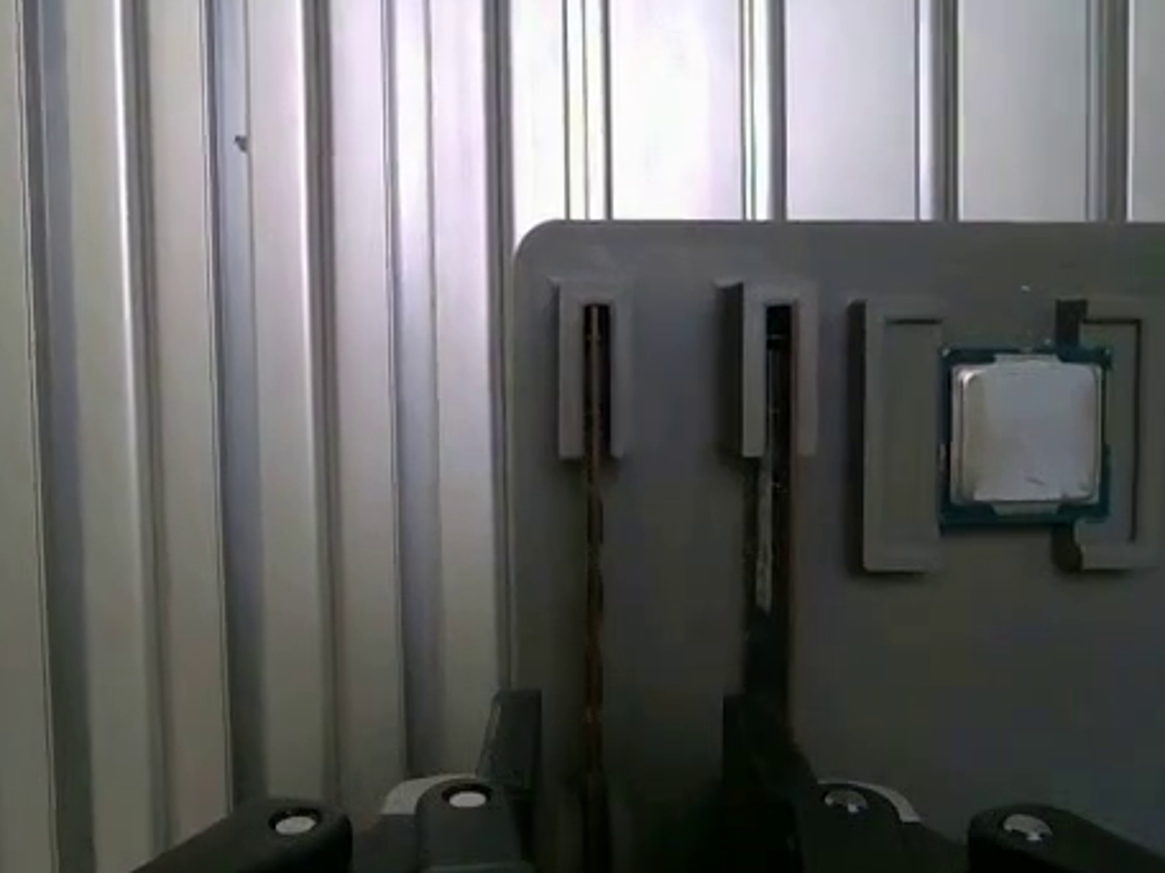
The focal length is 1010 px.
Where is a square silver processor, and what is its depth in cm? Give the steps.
Pixel: (1025, 453)
Edges: (1025, 356), (1025, 511)
Size in the image = 511 - 356 = 155 px
Real size ≈ 3.3 cm
Depth = focal length * real size / size in the image = 1010 * 3.3 / 155 = 21.5 cm
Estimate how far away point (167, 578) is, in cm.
22.6
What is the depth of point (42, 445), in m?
0.22
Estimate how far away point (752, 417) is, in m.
0.20
